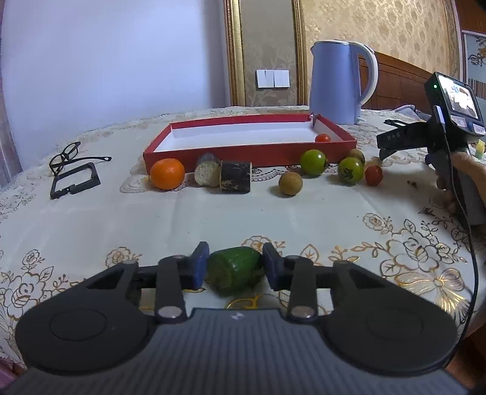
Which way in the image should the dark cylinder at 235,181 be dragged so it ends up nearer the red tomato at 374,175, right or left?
Right
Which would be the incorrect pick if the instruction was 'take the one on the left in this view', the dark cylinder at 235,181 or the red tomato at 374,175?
The red tomato
